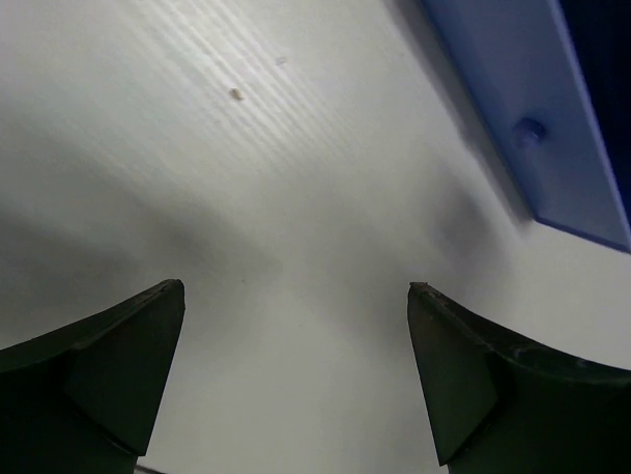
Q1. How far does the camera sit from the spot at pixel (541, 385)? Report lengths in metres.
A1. 0.064 metres

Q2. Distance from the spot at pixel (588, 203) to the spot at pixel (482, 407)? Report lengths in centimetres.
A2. 24.6 centimetres

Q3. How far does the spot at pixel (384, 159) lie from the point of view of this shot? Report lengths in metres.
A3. 0.258 metres

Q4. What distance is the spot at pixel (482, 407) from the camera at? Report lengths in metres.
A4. 0.085 metres

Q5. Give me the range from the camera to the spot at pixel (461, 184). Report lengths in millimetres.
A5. 294 millimetres

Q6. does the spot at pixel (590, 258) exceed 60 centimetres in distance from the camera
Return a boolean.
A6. false

